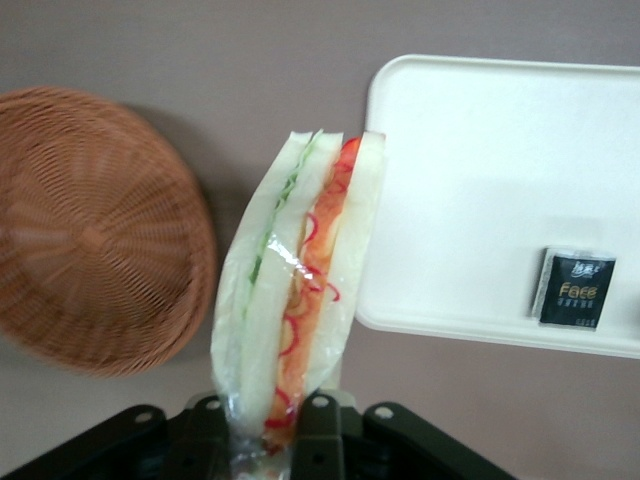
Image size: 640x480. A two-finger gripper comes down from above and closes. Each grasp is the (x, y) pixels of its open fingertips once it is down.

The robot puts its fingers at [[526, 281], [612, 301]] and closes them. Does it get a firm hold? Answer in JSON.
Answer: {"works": true}

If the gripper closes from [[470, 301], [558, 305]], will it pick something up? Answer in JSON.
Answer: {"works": false, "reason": "finger_hits_object"}

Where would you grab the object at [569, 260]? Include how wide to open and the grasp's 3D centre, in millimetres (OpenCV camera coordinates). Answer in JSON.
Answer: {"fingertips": [[528, 286], [612, 295]], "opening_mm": 79, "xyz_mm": [246, 45, 384]}

